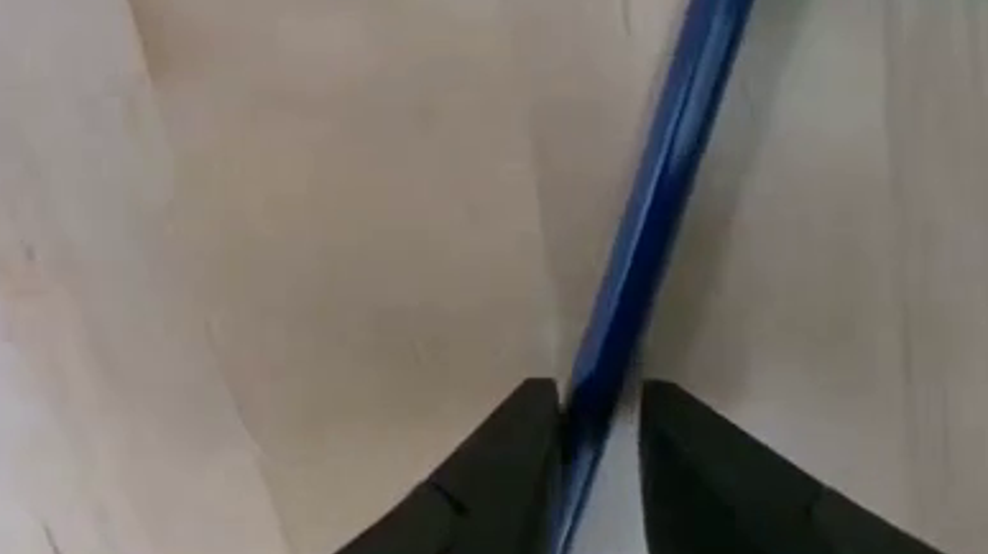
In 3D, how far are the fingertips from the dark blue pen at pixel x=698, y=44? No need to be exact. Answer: about 0.05 m
